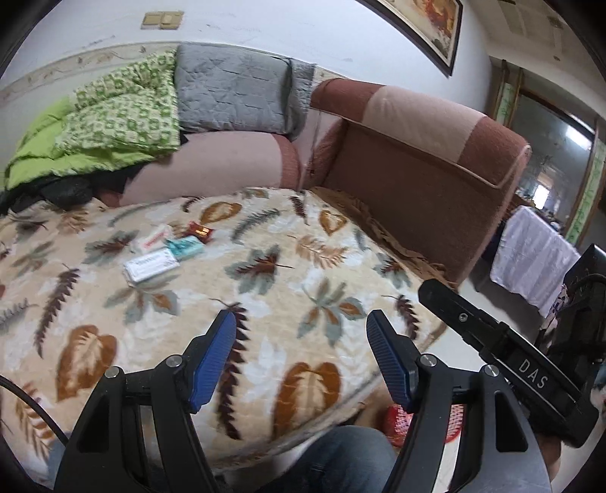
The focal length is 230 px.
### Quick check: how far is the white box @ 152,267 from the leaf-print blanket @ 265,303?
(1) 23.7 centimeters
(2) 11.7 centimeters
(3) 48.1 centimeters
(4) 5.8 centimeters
(1) 23.7 centimeters

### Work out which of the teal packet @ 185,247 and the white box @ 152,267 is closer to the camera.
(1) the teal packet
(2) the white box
(2) the white box

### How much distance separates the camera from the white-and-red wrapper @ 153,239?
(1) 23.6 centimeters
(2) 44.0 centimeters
(2) 44.0 centimeters

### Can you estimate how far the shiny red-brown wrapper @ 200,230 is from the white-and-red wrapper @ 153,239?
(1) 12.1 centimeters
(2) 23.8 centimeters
(1) 12.1 centimeters

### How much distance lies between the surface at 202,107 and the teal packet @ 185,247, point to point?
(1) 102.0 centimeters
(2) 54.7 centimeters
(2) 54.7 centimeters

